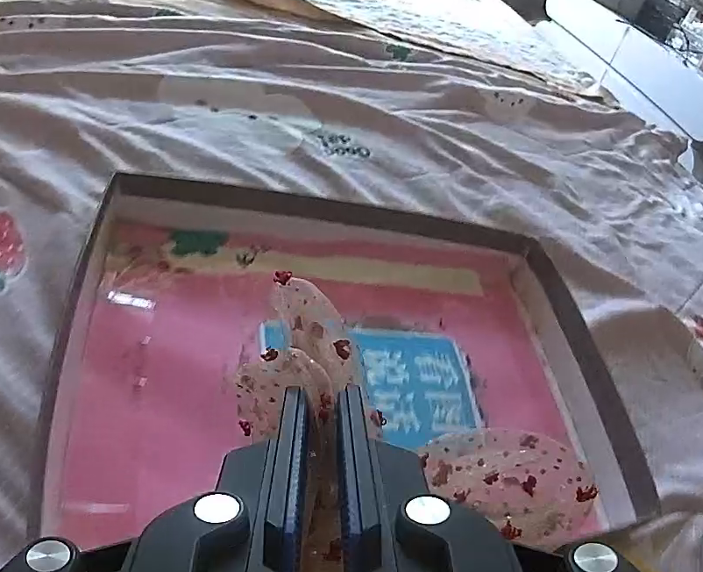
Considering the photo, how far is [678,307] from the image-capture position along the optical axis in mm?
452

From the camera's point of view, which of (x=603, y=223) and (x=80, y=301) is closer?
(x=80, y=301)

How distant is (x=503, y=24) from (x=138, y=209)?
111.7 cm

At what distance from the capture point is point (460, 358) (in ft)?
1.08

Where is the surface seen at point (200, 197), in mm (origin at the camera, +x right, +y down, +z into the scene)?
(-93, -55, 323)

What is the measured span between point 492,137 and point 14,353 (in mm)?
528

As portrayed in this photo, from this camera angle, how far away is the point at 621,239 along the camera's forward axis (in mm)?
508

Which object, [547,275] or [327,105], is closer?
[547,275]

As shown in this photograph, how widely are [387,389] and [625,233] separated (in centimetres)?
37.8

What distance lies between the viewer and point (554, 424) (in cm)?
31.6

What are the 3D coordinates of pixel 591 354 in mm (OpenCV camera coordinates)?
(156, 45, 325)

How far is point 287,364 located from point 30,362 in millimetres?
172

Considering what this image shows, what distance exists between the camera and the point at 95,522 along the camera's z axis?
19.3 centimetres

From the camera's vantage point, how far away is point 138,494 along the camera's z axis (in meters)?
0.21

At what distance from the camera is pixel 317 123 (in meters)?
0.48

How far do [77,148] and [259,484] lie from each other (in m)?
0.35

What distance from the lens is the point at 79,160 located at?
34.8 centimetres

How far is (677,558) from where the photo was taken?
0.850 ft

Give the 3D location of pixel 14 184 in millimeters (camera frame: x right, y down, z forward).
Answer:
(-223, -67, 305)

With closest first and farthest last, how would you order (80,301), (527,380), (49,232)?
(80,301) → (49,232) → (527,380)

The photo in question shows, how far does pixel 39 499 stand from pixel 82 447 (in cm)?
5.0

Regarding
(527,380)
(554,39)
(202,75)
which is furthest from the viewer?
(554,39)

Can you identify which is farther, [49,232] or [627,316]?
[627,316]
